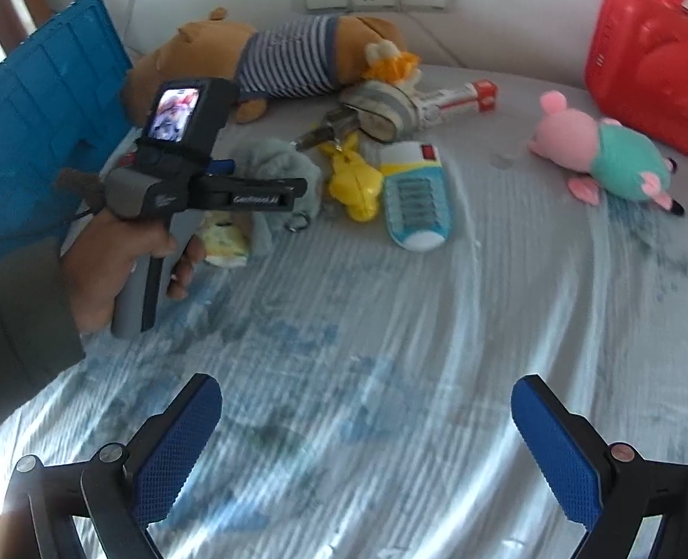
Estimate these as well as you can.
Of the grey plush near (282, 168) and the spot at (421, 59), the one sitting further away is the spot at (421, 59).
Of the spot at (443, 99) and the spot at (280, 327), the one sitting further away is the spot at (443, 99).
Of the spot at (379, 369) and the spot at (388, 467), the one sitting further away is the spot at (379, 369).
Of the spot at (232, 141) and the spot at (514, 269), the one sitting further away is the spot at (232, 141).
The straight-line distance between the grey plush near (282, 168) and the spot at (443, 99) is 23.6 cm.
